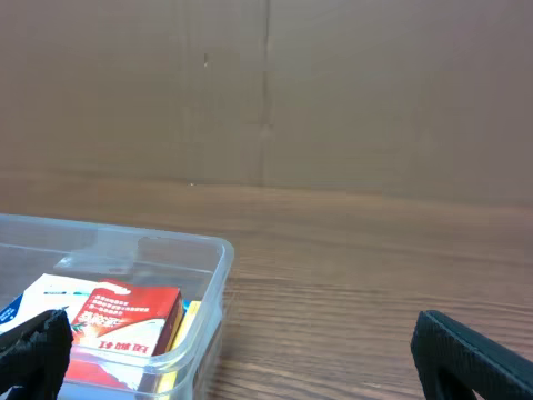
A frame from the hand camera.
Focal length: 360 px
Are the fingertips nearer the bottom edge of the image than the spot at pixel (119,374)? No.
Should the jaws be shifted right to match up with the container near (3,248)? No.
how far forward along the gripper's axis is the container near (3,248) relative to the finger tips The container near (3,248): 23.4 cm.
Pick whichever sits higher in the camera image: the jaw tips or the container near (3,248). In the camera image, the container near (3,248) appears higher than the jaw tips.
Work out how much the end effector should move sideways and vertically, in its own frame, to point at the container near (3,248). Shift 23.6 cm left and 12.4 cm down.
